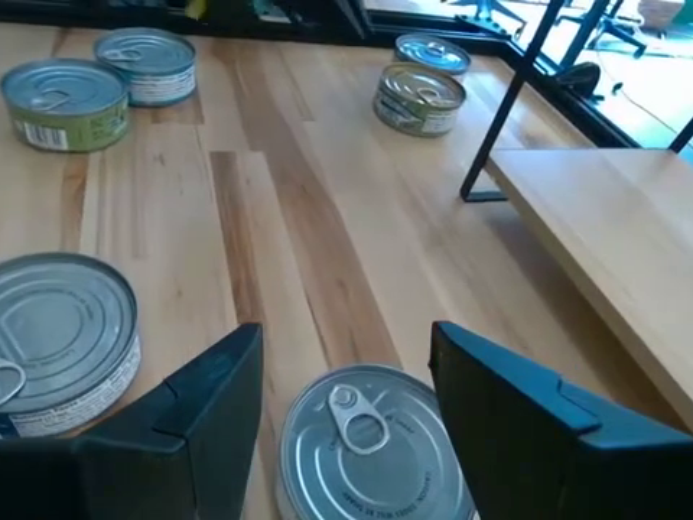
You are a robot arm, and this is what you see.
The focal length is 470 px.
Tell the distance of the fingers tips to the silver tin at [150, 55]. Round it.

about 0.38 meters

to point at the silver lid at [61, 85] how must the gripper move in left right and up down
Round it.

left 0.20 meters, up 0.06 meters

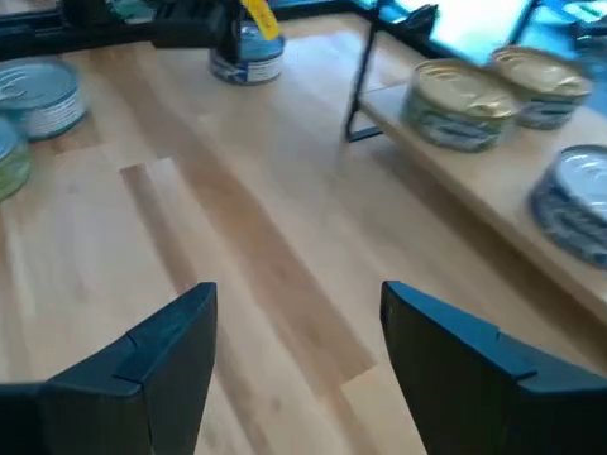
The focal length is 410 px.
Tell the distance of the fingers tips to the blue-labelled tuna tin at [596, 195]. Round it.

about 0.23 meters

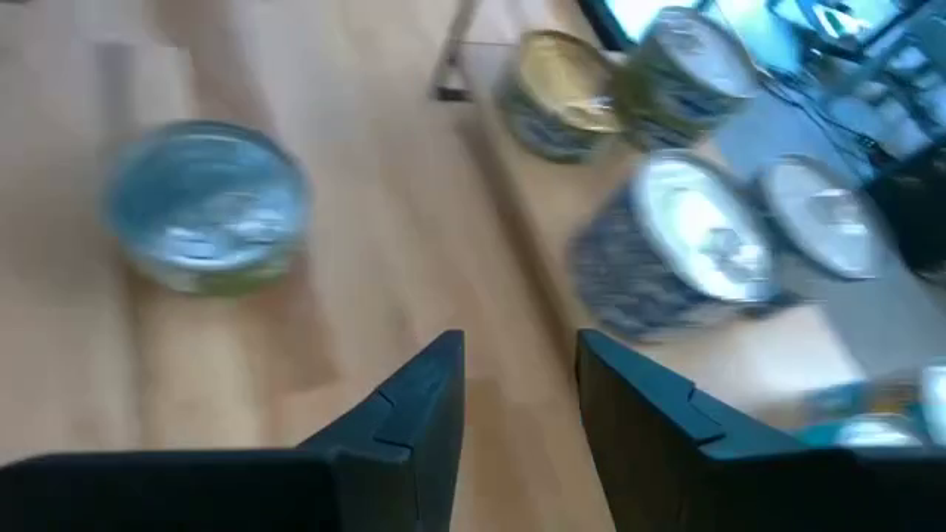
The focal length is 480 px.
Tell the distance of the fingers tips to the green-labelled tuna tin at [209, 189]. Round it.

about 0.19 meters

